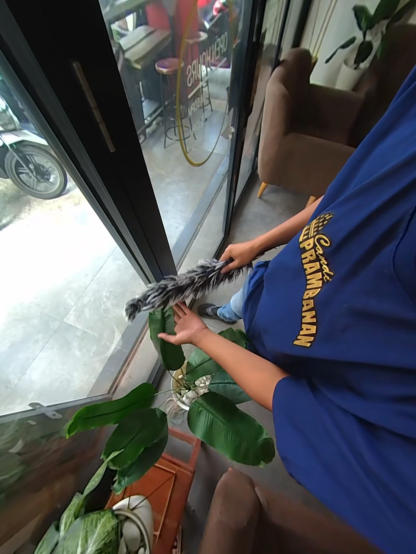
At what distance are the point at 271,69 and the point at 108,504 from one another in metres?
2.335

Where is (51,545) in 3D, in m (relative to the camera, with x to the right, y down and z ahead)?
(-0.346, 0.595, 0.442)

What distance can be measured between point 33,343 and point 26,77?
1.743 meters

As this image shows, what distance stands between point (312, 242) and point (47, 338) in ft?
6.039

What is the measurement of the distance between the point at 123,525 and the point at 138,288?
1.219 m

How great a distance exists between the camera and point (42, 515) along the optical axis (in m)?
0.933

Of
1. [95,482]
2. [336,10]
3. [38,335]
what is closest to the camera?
[95,482]

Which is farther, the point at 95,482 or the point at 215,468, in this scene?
the point at 215,468

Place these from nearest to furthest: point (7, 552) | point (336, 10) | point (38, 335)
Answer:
point (7, 552), point (38, 335), point (336, 10)

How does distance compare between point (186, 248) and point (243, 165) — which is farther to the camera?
point (243, 165)

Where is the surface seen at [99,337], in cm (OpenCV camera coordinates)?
(-77.7, 43.0, 142.8)

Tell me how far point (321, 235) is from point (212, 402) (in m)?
0.591

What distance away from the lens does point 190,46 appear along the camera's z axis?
70.00 inches

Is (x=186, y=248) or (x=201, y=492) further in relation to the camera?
(x=186, y=248)

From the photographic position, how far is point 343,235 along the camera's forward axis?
243mm

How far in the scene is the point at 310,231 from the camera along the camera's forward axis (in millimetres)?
310

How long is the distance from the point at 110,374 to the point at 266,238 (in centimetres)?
132.6

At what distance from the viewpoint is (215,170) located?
2193 mm

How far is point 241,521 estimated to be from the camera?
575 millimetres

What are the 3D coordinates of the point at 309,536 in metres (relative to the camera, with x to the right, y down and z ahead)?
(0.374, 0.959, 0.736)

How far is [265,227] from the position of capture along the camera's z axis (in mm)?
1795

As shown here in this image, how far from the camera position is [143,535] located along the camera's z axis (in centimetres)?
49.2

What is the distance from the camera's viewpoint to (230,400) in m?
0.661
